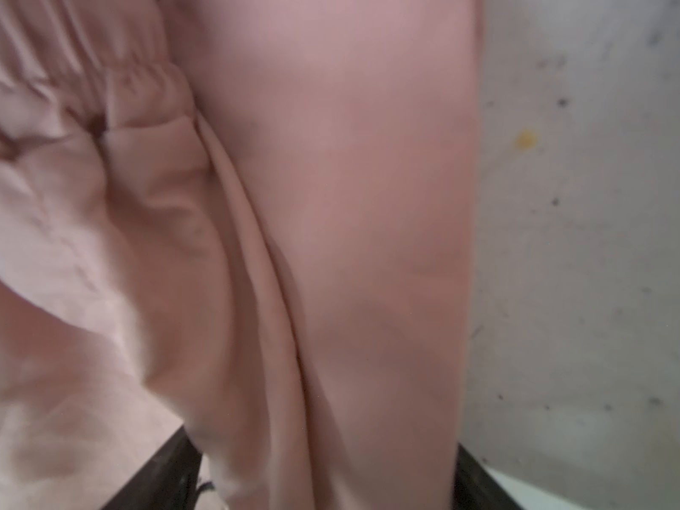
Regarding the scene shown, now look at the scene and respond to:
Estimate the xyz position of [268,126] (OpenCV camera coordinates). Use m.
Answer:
(-0.019, -0.031, 0.074)

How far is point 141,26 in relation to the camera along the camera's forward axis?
5.9 centimetres

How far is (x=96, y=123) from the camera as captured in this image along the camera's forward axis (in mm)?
56

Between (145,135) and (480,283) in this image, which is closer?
(145,135)

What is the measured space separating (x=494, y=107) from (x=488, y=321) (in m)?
0.05

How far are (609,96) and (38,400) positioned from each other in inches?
7.14

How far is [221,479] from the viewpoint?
7.2 centimetres

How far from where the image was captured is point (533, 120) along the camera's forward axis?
0.07 metres

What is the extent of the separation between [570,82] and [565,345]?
6.0cm

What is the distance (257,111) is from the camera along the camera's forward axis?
0.239ft

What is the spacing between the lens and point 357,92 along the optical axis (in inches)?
2.74

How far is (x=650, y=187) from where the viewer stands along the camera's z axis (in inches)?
2.80

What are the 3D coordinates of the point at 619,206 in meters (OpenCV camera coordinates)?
(0.063, -0.010, 0.073)

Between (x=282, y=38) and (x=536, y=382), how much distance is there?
108mm

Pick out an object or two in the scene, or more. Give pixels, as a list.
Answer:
- pink garment (350, 177)

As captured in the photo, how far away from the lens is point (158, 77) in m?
0.06

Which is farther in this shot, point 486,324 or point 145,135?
point 486,324
